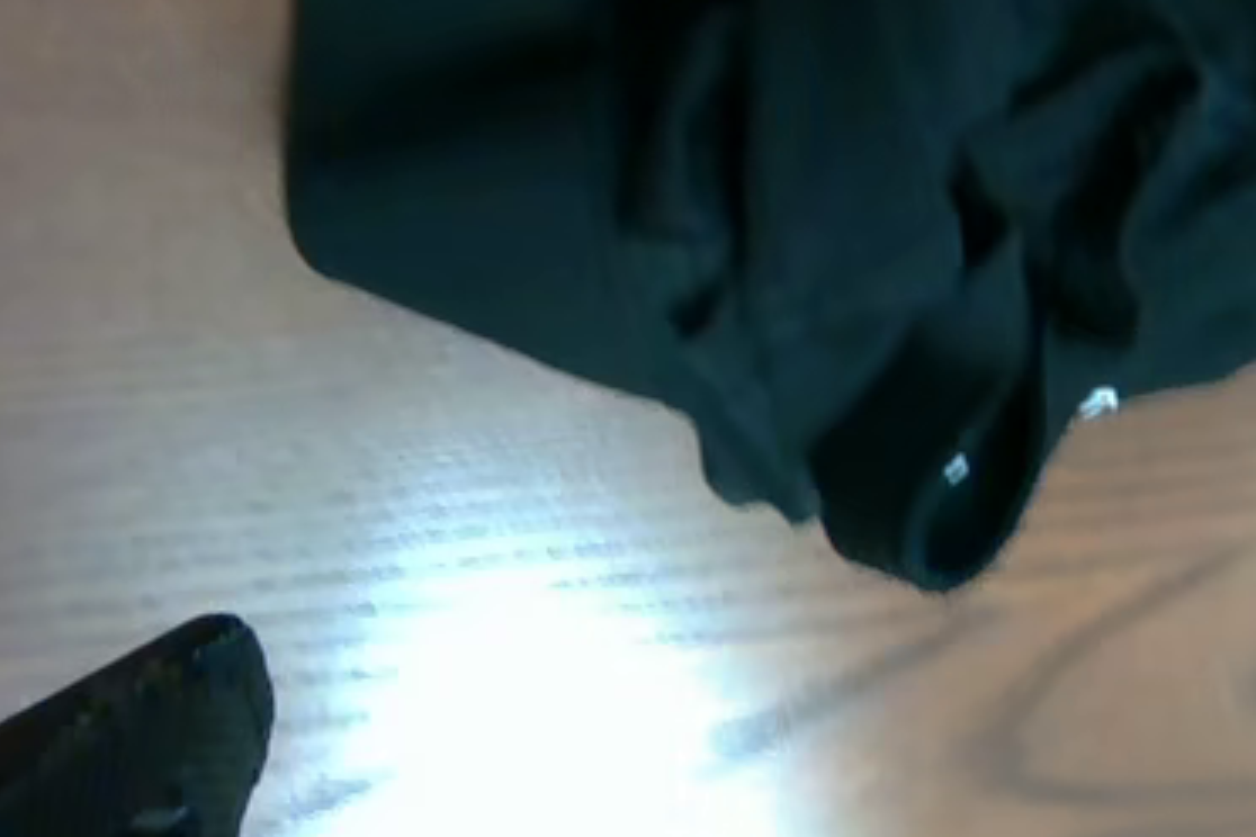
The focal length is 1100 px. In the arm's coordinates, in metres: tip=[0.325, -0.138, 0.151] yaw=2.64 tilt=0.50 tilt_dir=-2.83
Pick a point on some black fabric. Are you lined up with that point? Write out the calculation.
Black fabric: pixel (886, 140)
Spot straight below the gripper: (528, 362)
Error right in the image ≈ 0.055 m
Error up in the image ≈ 0.050 m
Image right, in the arm's axes = (cos(yaw), sin(yaw)) = (cos(2.64), sin(2.64)) = (-0.877, 0.481)
Image up, in the arm's axes = (-sin(yaw), cos(yaw)) = (-0.481, -0.877)
Move = error right × image right + error up × image up = 0.055 × (-0.877, 0.481) + 0.050 × (-0.481, -0.877) = (-0.072, -0.017) m
Target = tip + move = (0.325, -0.138) + (-0.072, -0.017) = (0.253, -0.155) m
Length of the move = √((-0.072)² + (-0.017)²) = 0.074 m
Lined up (within 0.02 m)? 0.074 ≥ 0.02, so no
